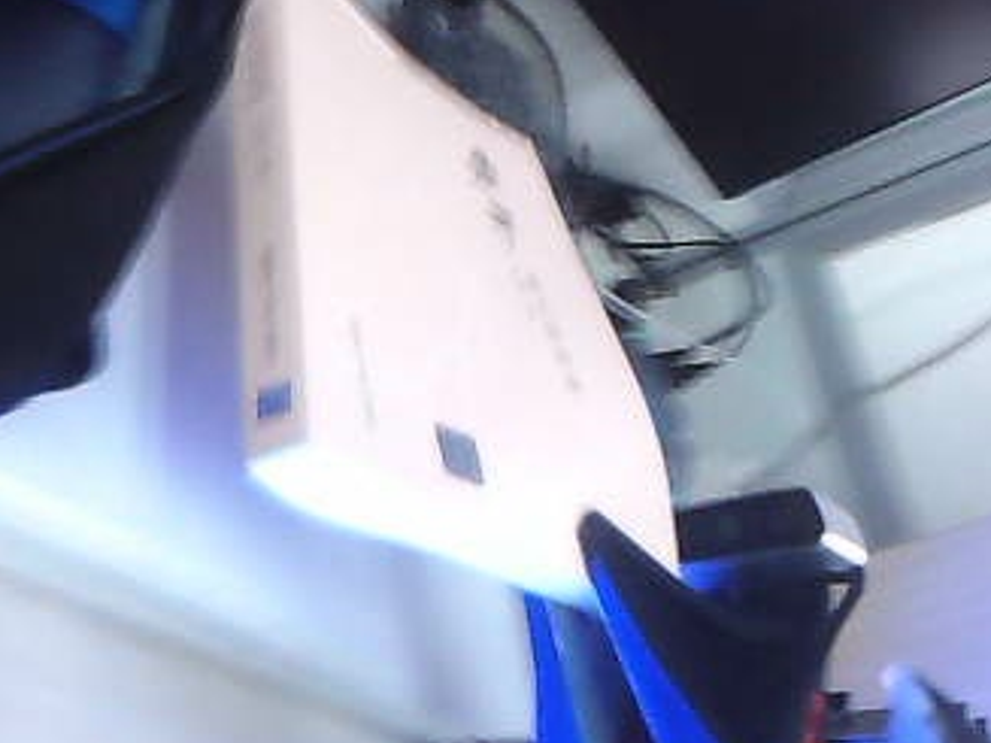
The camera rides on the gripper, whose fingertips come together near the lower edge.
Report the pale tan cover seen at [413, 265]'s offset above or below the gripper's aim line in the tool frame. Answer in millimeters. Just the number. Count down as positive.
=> 131
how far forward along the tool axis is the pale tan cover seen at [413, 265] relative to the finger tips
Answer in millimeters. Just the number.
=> 264
